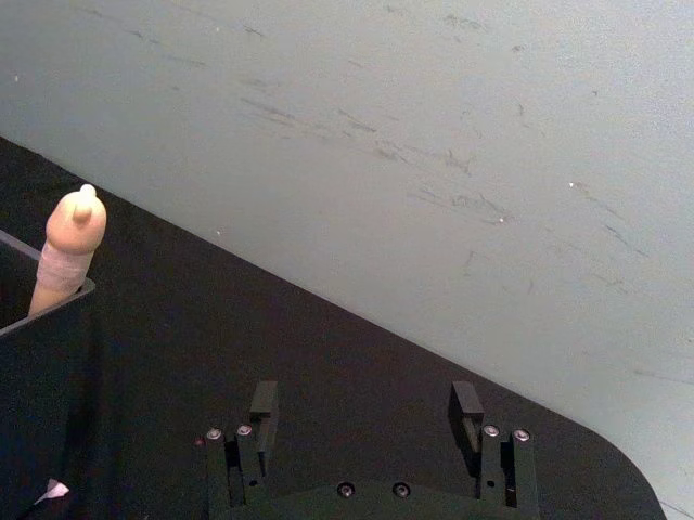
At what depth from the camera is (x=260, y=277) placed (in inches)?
17.54

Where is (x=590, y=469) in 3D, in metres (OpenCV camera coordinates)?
(0.213, 0.182, 0.366)

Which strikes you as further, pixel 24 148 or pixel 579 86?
pixel 24 148

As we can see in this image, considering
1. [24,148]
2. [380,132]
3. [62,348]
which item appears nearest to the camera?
[62,348]

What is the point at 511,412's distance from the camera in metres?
0.398

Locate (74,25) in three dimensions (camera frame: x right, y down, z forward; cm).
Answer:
(-28.0, -24.4, 43.9)

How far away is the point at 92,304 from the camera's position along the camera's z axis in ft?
1.073

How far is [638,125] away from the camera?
330 millimetres

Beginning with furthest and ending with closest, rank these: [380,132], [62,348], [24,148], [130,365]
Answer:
[24,148], [380,132], [130,365], [62,348]

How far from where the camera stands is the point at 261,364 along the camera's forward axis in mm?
338

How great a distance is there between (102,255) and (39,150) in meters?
0.228

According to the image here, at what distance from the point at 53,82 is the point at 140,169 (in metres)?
0.134

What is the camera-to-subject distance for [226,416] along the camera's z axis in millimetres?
284

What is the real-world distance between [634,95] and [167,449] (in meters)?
0.410

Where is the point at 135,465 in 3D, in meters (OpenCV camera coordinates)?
(-0.115, 0.113, 0.233)

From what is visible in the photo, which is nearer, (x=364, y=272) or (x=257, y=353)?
(x=257, y=353)

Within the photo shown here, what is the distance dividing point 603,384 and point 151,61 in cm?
54.9

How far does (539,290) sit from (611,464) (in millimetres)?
168

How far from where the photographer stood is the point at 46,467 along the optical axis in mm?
190

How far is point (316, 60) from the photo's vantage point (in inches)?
15.08

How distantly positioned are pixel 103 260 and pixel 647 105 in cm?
46.6

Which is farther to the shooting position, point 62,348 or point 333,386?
point 333,386

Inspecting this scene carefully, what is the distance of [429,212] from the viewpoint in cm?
40.1
